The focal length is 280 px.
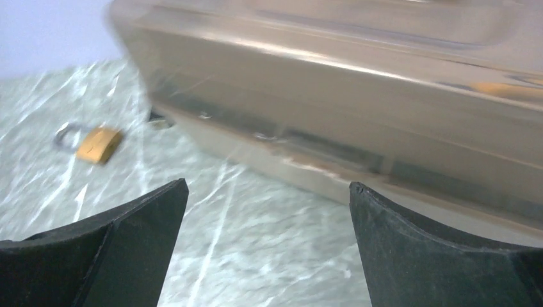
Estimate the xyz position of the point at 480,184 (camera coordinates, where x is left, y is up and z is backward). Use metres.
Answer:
(-0.152, -0.024, -0.206)

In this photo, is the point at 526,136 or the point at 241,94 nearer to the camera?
the point at 526,136

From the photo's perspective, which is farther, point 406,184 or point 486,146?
point 406,184

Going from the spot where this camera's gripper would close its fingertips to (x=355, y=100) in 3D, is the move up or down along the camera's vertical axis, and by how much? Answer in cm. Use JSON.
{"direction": "up", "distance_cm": 5.4}

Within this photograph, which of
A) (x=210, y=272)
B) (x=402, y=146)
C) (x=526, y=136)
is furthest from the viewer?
(x=210, y=272)

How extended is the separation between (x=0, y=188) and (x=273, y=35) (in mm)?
482

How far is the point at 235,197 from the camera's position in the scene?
0.354m

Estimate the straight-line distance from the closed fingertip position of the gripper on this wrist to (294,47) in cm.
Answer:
9.5

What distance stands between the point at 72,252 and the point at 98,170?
396 millimetres

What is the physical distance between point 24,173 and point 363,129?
499mm

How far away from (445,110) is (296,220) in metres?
0.212

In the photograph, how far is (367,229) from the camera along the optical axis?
11.8 cm

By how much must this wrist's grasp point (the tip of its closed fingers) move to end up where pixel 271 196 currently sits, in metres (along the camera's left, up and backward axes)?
(0.001, -0.037, -0.200)

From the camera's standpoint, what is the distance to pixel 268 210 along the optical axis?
341 mm

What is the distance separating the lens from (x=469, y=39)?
161 mm

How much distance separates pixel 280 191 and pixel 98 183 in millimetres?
261

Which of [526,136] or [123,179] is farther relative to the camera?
[123,179]

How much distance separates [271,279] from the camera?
30.0 centimetres

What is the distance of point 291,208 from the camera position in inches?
13.29

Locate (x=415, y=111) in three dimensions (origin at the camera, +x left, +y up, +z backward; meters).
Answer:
(-0.087, 0.026, -0.174)

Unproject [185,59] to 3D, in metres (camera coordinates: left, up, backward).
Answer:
(0.079, 0.081, -0.240)

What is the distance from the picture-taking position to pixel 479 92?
145 mm

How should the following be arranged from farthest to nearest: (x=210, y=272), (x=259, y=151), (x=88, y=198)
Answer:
(x=88, y=198) → (x=210, y=272) → (x=259, y=151)

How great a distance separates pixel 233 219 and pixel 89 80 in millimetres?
404

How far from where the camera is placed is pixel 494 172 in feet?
0.617

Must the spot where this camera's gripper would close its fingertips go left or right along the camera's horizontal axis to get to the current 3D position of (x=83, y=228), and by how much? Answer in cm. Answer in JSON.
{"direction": "left", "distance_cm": 5.3}

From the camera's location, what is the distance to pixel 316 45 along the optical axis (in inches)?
7.07
